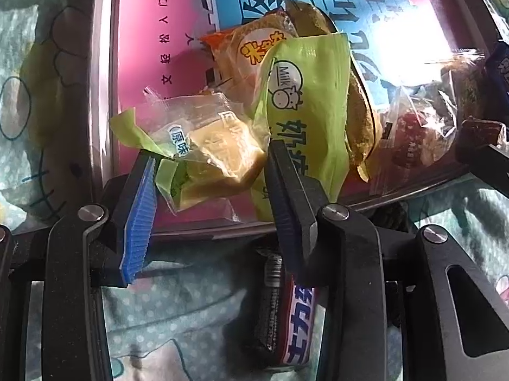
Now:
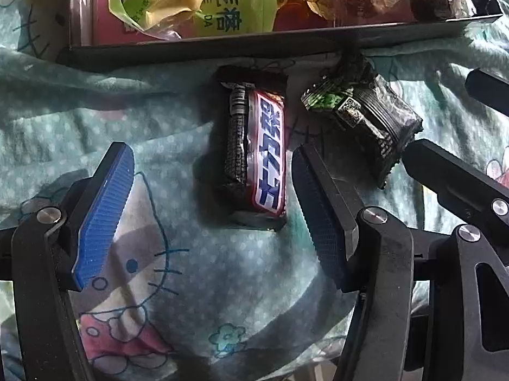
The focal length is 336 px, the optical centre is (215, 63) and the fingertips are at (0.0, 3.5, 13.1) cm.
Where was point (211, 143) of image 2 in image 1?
[243, 309]
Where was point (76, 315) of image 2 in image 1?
out of view
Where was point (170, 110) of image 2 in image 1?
[202, 277]
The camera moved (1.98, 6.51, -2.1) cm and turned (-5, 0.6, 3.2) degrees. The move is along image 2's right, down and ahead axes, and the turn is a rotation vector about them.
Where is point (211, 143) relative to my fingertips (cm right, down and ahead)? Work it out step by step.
Match in image 1: (243, 309)
Lens distortion: too large to triangulate
Depth by eye ≈ 15.8 cm
Right of the camera = (x - centre x) * depth / focal length = (211 - 215) * 15.8 / 336 = -0.2 cm
Down from the camera = (y - centre y) * depth / focal length = (143 - 63) * 15.8 / 336 = 3.8 cm
From the fingertips = (right, down, depth) - fingertips = (-0.2, 3.8, 15.8) - (0.0, 3.5, 13.1) = (-0.2, 0.3, 2.7) cm
If I closed now, would that point be between the fingertips? no
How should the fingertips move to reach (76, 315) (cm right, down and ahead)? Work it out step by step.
Match in image 1: out of view, so can't triangulate
Depth by eye ≈ 11.9 cm
Right of the camera ≈ -6.8 cm
Down from the camera ≈ 12.3 cm
From the fingertips = (right, down, depth) - fingertips = (-6.8, 12.3, 11.9) - (0.0, 3.5, 13.1) = (-6.8, 8.8, -1.2) cm
If I closed now, would that point be between the fingertips? no
